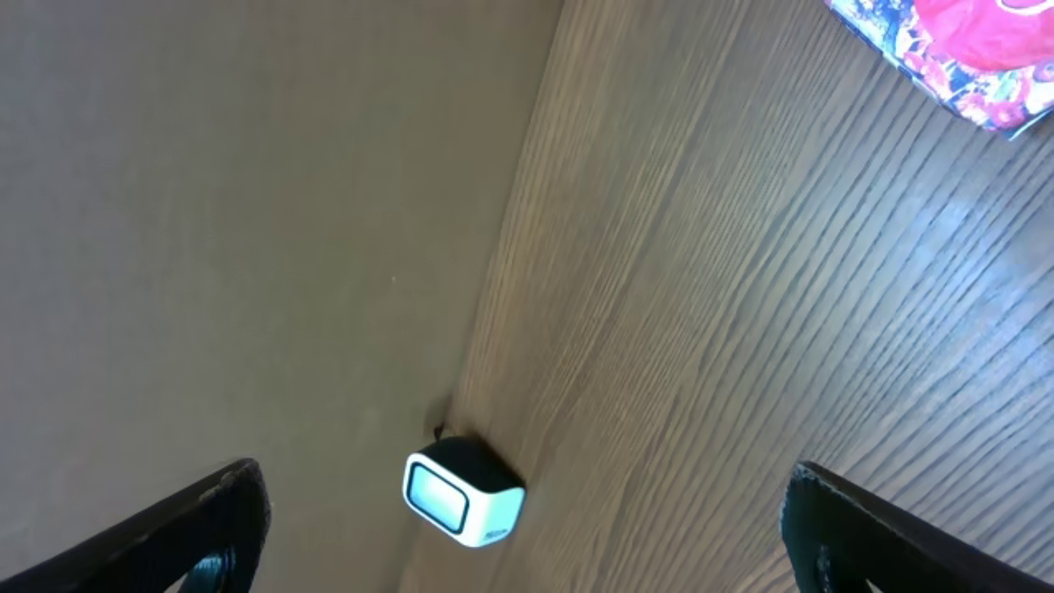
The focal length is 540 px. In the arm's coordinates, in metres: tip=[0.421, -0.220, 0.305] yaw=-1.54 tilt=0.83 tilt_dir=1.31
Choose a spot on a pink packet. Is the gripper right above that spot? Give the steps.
Pink packet: at (972, 50)
Spot straight below the gripper: (918, 277)
Error right in the image ≈ 0.015 m
Error up in the image ≈ 0.112 m
Image right, in the arm's axes = (cos(yaw), sin(yaw)) = (cos(-1.54), sin(-1.54)) = (0.031, -1.000)
Image up, in the arm's axes = (-sin(yaw), cos(yaw)) = (1.000, 0.031)
Move = error right × image right + error up × image up = 0.015 × (0.031, -1.000) + 0.112 × (1.000, 0.031) = (0.112, -0.012) m
New position = tip + move = (0.421, -0.220) + (0.112, -0.012) = (0.533, -0.232) m
Distance to move = √(0.112² + (-0.012)²) = 0.113 m
Lined up (within 0.02 m)? 0.113 ≥ 0.02, so no
